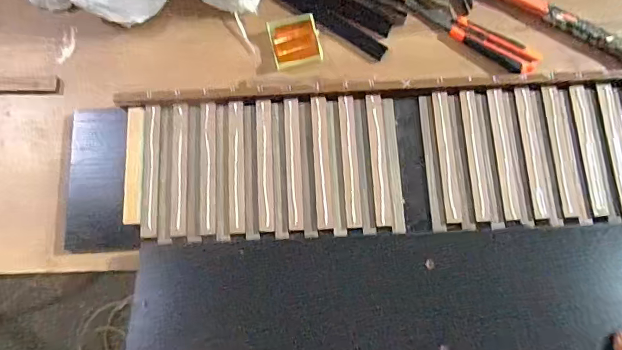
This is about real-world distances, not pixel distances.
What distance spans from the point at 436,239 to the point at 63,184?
0.494m

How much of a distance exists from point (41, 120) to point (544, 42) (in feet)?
2.316

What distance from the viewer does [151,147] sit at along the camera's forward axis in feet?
1.852

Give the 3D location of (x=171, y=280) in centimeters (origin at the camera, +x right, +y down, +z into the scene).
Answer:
(-16.6, 12.6, 51.8)

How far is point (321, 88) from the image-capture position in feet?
1.887

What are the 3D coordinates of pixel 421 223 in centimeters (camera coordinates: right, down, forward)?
(13.9, 6.1, 54.7)

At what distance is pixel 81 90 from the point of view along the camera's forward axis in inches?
23.87

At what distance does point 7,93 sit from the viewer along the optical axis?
602mm

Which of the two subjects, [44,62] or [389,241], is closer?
[389,241]

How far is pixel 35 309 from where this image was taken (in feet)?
4.635

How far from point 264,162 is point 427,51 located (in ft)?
0.901

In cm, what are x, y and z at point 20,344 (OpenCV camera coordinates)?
(-94.3, 55.0, 140.6)

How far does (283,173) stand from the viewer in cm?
55.6

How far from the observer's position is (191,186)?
55.7cm

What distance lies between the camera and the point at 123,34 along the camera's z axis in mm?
629

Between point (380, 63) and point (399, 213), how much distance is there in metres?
0.216

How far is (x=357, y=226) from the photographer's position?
54.4 centimetres

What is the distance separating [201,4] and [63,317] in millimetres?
1240

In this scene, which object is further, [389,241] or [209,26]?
[209,26]

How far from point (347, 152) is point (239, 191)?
14.8 cm

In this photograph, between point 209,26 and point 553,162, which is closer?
point 553,162
